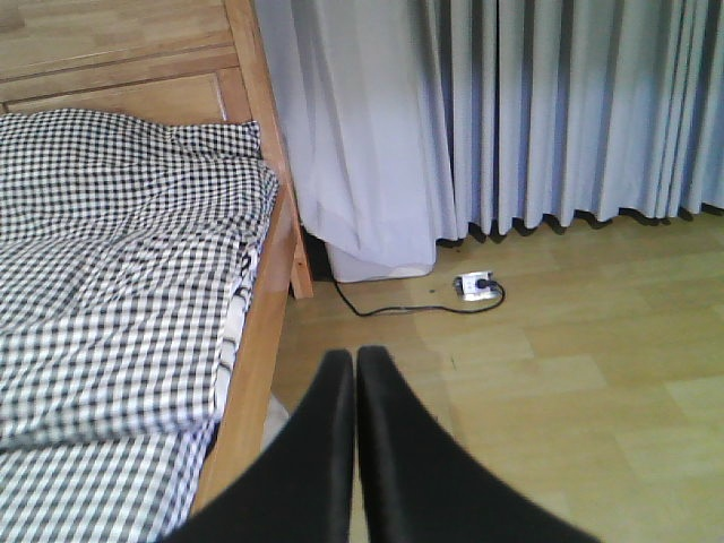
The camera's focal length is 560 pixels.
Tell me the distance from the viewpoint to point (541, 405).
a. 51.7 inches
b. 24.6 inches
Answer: a.
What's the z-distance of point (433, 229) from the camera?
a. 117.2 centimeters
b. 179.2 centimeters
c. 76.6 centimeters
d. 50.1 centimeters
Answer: b.
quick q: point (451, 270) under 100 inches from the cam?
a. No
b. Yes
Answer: b.
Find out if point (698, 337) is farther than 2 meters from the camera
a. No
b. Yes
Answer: a.
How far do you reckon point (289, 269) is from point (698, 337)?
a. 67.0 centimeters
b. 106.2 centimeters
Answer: b.
